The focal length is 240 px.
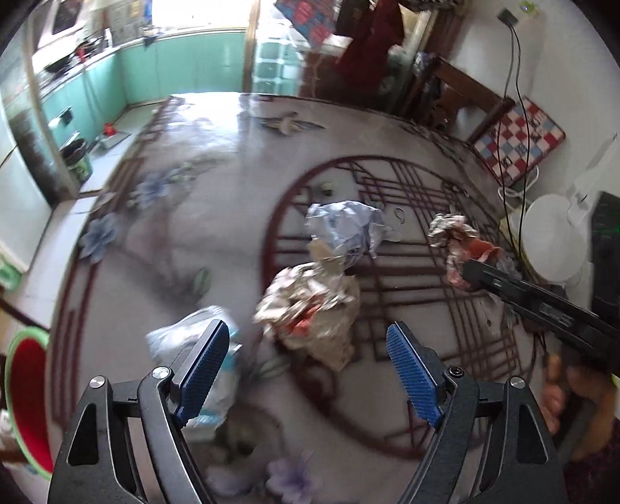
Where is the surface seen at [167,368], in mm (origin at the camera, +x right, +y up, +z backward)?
(-53, -43, -71)

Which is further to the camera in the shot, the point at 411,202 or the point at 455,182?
the point at 455,182

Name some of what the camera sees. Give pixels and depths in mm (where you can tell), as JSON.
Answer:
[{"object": "white crumpled paper", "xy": [344, 229], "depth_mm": 201}, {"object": "checkered cushion", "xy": [520, 138]}, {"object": "clear plastic wrapper", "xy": [180, 333]}, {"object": "brown crumpled wad", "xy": [311, 312], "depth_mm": 151}, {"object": "white round appliance", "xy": [555, 237]}]

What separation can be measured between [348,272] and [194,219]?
169 mm

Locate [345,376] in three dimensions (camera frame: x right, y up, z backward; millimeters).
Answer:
(29, -103, -180)

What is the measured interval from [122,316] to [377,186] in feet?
1.121

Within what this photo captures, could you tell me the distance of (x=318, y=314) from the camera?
0.148m

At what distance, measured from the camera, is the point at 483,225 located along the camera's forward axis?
34.0cm

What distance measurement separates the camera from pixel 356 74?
2.449 ft

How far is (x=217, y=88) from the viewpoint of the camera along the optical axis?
1847 millimetres

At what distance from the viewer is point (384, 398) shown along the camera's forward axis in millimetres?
173

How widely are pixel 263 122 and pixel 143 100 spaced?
98.16 inches

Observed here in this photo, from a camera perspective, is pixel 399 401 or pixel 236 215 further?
pixel 236 215

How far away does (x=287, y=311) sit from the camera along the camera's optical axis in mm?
153

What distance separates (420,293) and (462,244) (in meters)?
0.073

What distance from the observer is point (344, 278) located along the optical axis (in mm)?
175

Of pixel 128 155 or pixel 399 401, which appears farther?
pixel 128 155

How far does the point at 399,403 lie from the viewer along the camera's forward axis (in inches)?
6.79
